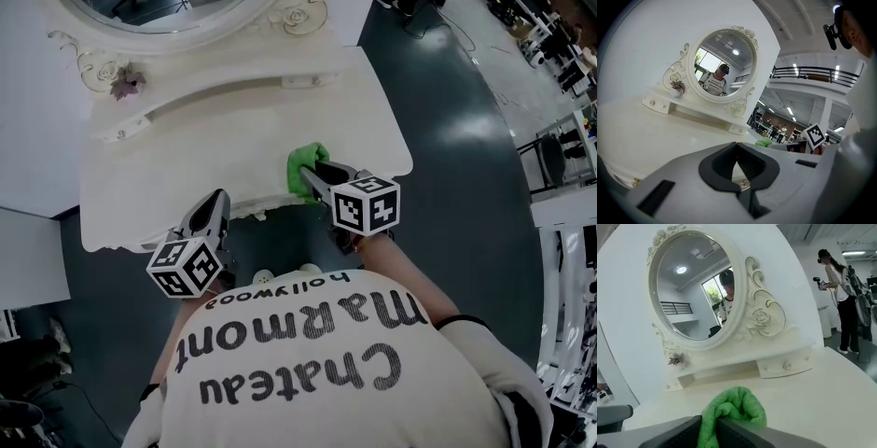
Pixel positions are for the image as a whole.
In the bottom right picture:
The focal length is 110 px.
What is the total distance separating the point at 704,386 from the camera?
428 millimetres

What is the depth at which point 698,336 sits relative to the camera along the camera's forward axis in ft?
1.714

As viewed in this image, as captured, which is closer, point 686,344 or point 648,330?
point 686,344

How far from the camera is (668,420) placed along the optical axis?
0.755ft

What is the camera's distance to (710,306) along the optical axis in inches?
19.71

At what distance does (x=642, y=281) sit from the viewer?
50.3 cm

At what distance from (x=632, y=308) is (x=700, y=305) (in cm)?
56.1

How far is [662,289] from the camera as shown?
0.530 metres

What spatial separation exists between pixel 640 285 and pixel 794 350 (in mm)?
855

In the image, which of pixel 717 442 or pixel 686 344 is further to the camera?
pixel 686 344

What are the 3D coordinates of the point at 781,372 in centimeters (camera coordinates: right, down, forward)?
(14.0, 10.6, 32.0)

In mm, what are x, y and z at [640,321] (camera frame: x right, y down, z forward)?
(-643, -136, 570)

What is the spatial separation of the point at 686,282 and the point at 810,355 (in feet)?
1.972

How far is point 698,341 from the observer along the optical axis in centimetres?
50.0

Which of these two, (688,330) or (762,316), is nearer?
(762,316)

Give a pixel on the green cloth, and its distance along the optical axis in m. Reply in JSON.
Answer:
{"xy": [732, 406], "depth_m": 0.092}

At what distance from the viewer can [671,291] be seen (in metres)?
0.525

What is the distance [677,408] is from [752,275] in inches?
22.26
